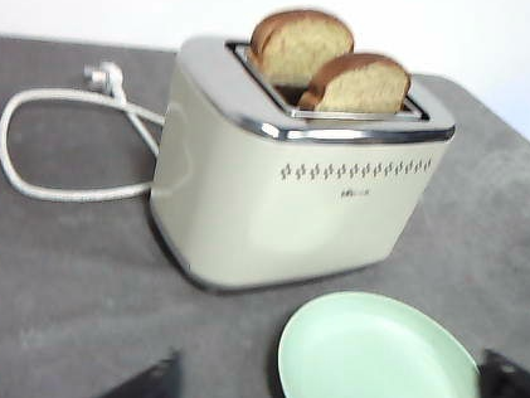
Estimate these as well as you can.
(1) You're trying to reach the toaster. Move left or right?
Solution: left
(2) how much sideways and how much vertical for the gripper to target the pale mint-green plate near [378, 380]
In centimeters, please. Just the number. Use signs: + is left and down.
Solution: -4.0, +20.6
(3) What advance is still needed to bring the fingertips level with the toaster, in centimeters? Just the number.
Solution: 31.8
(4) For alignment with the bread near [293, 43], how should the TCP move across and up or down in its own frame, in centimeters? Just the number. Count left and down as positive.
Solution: +3.3, -7.0
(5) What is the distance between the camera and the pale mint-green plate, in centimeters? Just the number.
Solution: 49.9
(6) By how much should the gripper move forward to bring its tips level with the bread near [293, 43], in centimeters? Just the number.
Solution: 40.2
